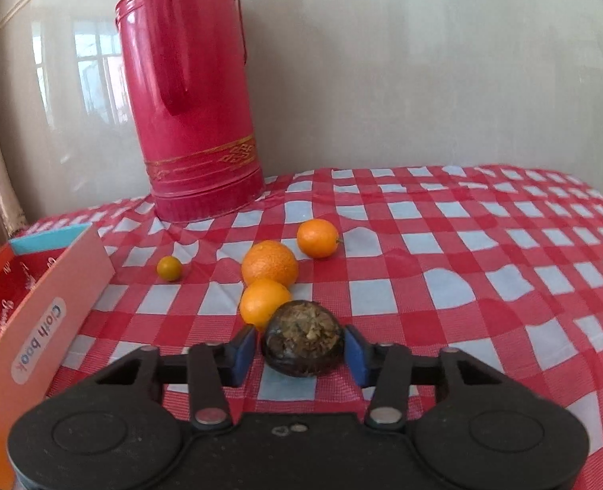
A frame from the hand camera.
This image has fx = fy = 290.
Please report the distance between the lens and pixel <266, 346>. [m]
Roughly 0.143m.
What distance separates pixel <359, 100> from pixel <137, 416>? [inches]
Just about 17.2in.
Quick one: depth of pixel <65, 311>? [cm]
17.0cm.
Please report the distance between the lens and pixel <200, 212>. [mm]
Estimated at 322mm.
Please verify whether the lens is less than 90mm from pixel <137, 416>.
yes
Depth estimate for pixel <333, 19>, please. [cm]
Its depth is about 32.9cm.
